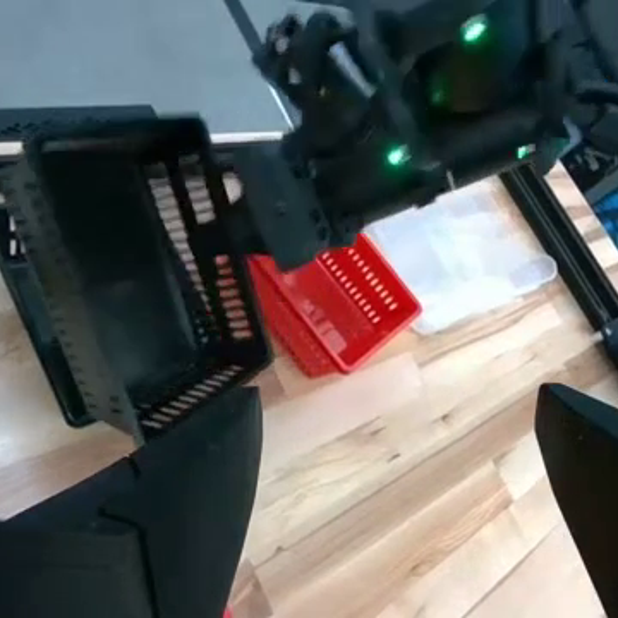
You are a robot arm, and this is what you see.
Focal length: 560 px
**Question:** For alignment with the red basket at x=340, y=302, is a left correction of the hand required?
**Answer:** yes

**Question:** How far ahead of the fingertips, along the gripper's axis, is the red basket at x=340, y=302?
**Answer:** Along where the gripper points, the separation between its tips and the red basket at x=340, y=302 is 40.1 cm.

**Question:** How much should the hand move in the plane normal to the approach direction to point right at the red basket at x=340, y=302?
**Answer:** To center the red basket at x=340, y=302 on the tool axis, the gripper moves 1.9 cm left and 11.3 cm down.

